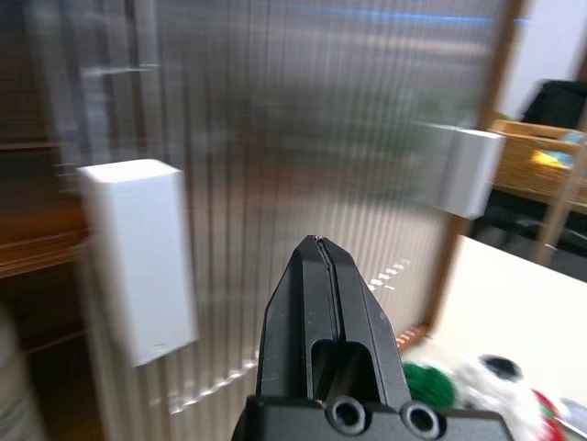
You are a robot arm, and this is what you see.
(1) From where this photo was taken, how far away is the spot at pixel 234,386?
Solution: From where the picture was taken, the spot at pixel 234,386 is about 165 mm away.
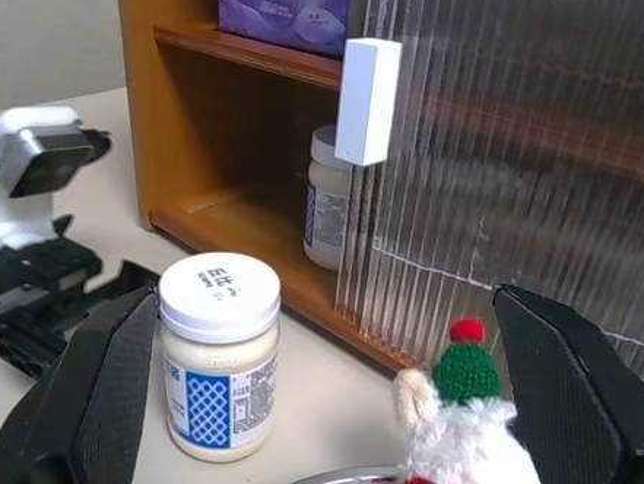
(2) From where this photo was taken, how far away is the table bottle at 218,354?
Solution: From where the picture was taken, the table bottle at 218,354 is about 241 mm away.
